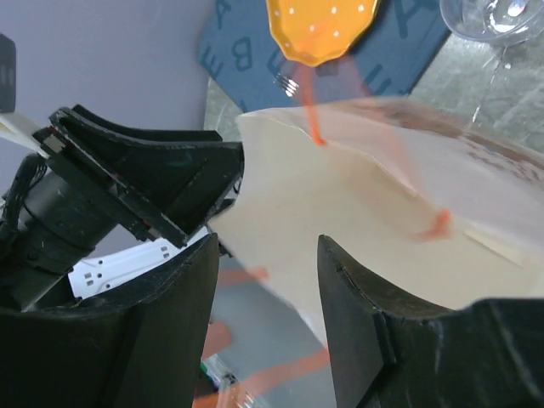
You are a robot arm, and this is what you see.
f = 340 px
the orange plate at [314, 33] lateral side relative to the gripper = right
remaining end effector advance to the orange plate (inches) = 16.1
